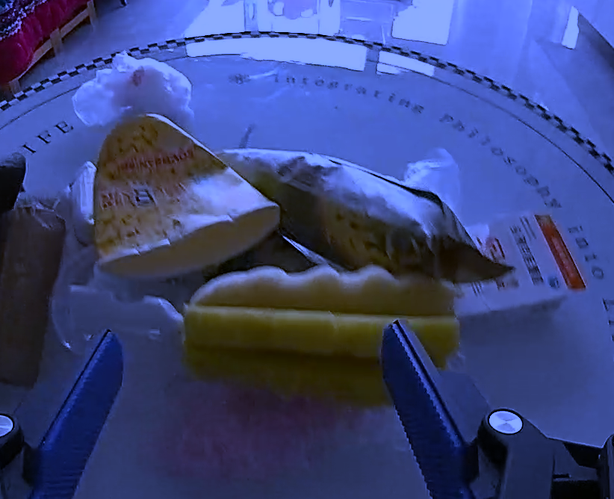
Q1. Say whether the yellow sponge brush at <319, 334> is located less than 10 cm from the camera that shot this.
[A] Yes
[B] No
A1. B

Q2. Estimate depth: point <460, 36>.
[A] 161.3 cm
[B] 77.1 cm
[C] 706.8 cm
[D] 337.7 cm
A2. A

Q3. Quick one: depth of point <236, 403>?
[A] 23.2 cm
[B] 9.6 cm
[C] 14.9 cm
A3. A

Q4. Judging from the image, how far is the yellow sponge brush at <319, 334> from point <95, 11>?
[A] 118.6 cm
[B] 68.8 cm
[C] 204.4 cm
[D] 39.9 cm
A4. C

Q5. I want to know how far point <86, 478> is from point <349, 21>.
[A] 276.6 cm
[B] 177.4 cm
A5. B

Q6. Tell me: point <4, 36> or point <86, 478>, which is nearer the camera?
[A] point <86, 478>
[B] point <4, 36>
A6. A

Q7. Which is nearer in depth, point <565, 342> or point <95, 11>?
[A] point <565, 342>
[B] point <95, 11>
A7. A

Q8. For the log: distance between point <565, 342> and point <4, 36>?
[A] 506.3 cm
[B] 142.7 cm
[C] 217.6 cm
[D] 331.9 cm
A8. B

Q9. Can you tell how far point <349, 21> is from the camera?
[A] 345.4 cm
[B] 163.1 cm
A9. B

